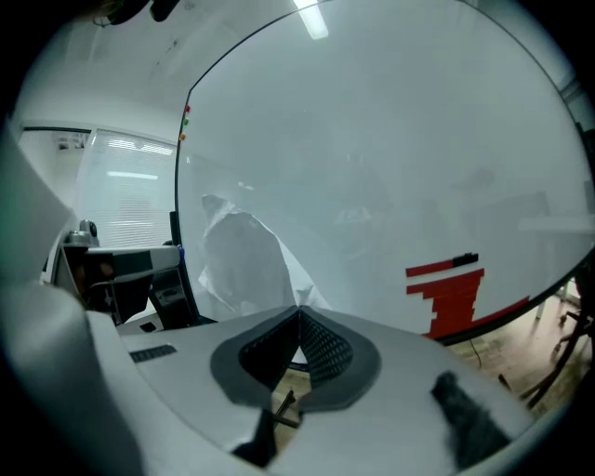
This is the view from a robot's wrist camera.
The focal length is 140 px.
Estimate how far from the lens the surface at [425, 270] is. roughly 4.8 in
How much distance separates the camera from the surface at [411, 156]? roughly 4.5 in
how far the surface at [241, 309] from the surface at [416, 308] roughly 10.5 in
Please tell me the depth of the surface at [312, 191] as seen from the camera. roughly 6.4 in
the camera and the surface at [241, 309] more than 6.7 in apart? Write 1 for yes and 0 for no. 1
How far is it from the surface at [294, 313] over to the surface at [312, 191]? roughly 5.2 in
